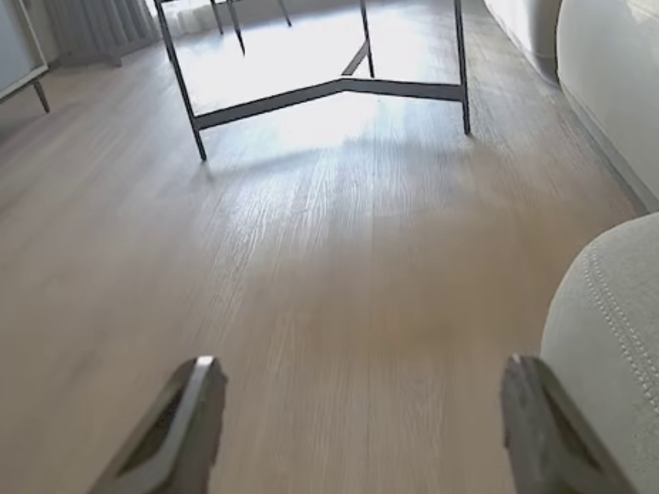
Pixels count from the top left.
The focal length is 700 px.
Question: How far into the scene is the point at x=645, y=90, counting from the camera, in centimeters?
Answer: around 102cm

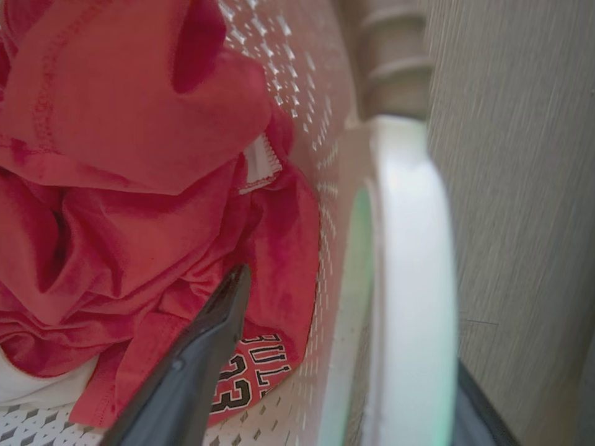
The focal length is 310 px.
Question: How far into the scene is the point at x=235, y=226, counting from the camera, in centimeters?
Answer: around 17cm

